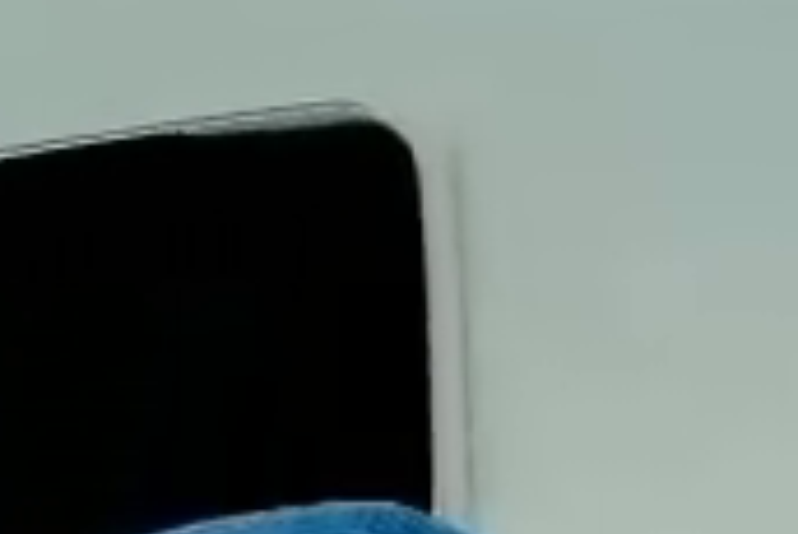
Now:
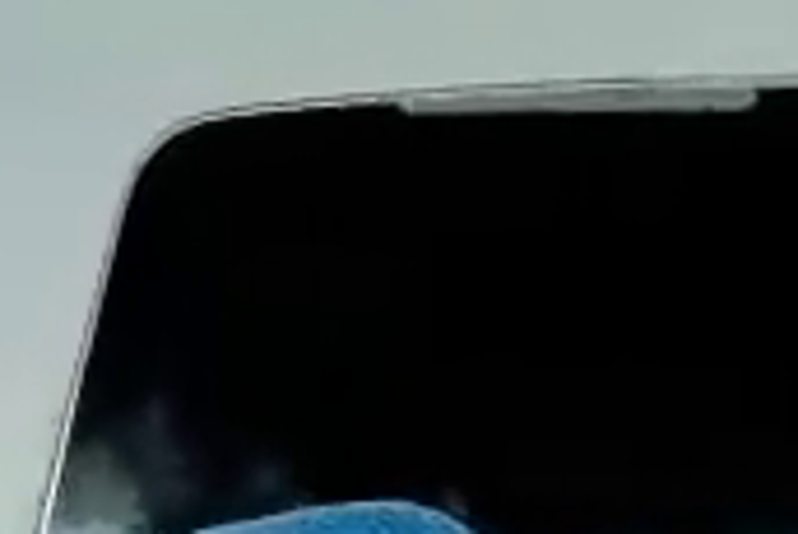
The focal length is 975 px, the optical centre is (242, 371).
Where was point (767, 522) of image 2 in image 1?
out of view
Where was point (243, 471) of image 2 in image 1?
out of view
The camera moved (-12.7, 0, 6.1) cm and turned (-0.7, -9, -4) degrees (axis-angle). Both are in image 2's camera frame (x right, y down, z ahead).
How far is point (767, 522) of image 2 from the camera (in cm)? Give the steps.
Same point in image 1: out of view, so can't triangulate
Estimated depth ≈ 12.4 cm
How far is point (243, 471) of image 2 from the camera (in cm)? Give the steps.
Same point in image 1: out of view, so can't triangulate
Estimated depth ≈ 15.9 cm
